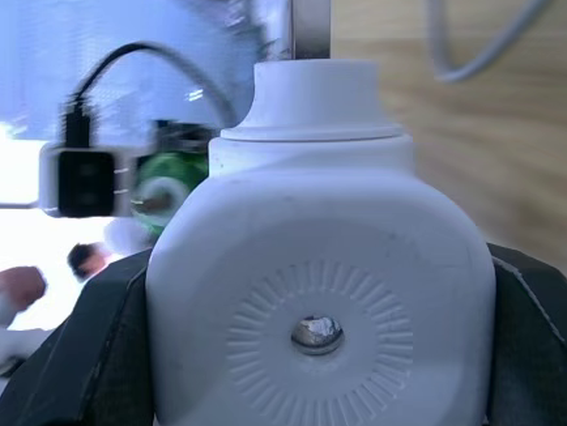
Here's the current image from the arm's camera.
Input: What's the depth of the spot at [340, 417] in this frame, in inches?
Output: Around 3.4 in.
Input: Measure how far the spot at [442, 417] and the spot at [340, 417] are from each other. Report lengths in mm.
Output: I'd say 17 mm.
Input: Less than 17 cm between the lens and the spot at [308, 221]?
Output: Yep.
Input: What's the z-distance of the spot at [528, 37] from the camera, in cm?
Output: 34.5 cm from the camera.
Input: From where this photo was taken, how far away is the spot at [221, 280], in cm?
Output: Depth: 7.9 cm.
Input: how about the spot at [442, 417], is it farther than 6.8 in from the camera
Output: Nope.
